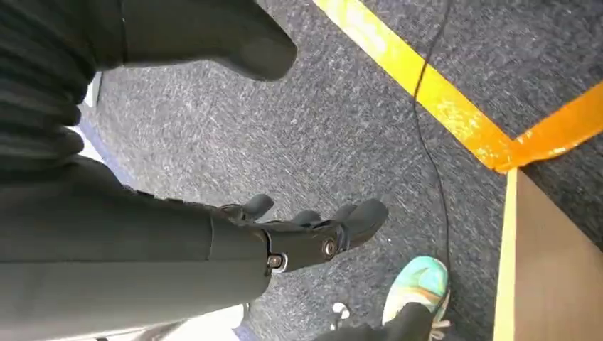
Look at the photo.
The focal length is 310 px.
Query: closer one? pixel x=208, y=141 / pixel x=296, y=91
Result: pixel x=296, y=91
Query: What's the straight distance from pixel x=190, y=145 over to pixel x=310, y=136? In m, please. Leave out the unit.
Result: 0.483
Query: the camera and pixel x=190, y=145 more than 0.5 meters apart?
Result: Yes.
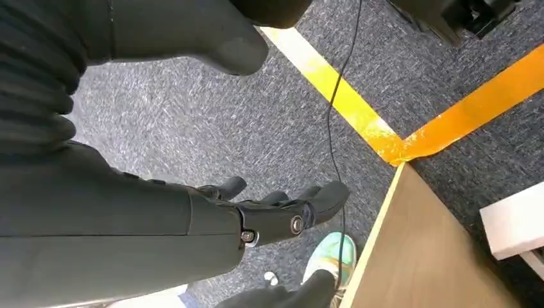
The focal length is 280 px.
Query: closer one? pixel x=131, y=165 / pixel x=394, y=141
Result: pixel x=394, y=141
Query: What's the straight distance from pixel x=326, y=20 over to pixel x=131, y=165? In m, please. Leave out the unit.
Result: 0.972
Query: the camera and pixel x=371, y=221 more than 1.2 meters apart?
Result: No.
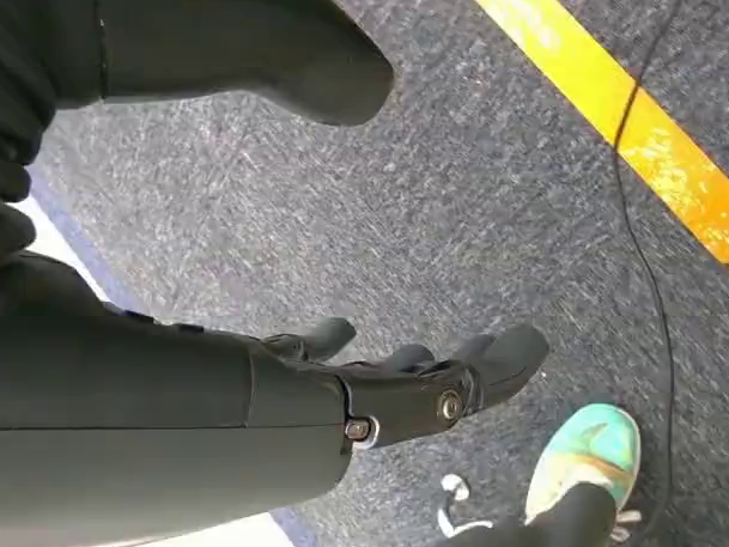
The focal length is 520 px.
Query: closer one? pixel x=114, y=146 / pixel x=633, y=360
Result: pixel x=633, y=360
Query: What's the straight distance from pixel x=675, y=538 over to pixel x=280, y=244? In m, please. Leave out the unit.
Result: 0.762
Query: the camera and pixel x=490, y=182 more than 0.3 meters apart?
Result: Yes.
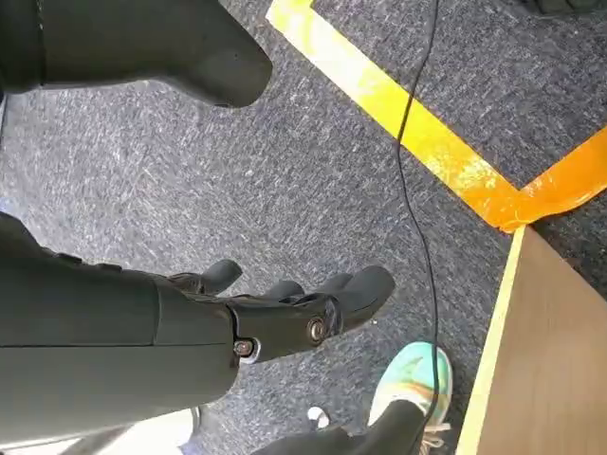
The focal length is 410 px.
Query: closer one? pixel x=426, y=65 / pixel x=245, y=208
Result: pixel x=426, y=65
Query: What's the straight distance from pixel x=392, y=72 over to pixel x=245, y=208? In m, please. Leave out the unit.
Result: 0.380
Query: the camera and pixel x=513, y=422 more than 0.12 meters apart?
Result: Yes.
